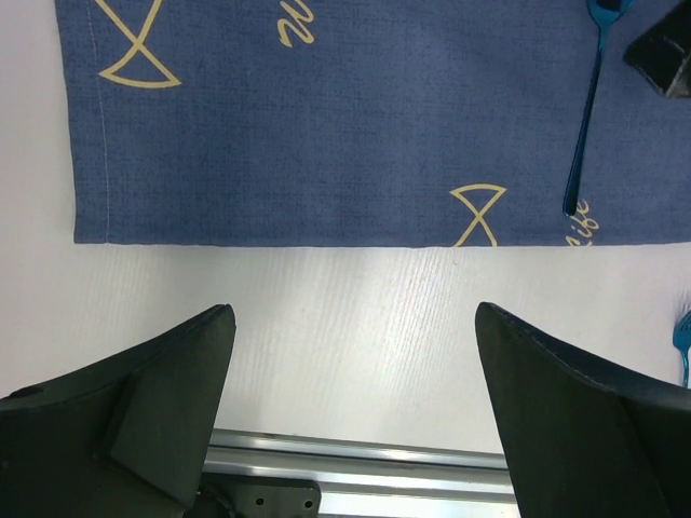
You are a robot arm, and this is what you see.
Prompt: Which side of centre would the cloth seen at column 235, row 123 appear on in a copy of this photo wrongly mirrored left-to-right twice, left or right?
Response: left

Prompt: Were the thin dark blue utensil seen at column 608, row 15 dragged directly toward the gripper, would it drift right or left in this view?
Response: left

